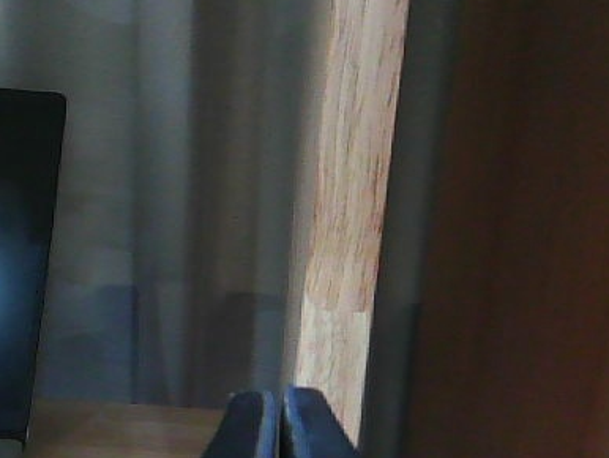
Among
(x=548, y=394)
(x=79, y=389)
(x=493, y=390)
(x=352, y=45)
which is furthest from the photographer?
(x=79, y=389)

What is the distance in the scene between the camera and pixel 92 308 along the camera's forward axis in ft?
2.019

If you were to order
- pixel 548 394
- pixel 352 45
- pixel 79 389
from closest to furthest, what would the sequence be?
pixel 352 45
pixel 548 394
pixel 79 389

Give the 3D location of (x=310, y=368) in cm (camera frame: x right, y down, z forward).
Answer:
(0.2, 4.1, 22.7)

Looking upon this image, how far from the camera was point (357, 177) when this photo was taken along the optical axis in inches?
8.34

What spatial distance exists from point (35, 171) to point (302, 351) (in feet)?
1.077

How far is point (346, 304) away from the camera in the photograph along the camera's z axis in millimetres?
222

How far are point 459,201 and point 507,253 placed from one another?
0.339 feet

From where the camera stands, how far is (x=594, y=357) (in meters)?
0.363

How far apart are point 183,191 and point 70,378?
18.3 cm

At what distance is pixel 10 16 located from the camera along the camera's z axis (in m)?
0.557

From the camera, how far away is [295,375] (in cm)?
22.6

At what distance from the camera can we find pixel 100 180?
587 millimetres

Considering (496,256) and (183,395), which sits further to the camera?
(183,395)

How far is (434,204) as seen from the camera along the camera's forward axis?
2.046 feet

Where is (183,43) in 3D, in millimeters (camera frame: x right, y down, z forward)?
(-88, -135, 573)

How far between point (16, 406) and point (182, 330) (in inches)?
7.06

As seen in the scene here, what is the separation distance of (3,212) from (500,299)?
311mm

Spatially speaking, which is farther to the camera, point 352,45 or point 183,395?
point 183,395

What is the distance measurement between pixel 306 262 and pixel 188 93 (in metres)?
0.386

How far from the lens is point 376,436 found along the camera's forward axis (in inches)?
26.59

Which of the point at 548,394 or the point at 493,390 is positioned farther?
the point at 493,390

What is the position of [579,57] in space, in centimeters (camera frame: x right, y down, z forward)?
(13.5, -8.4, 39.6)
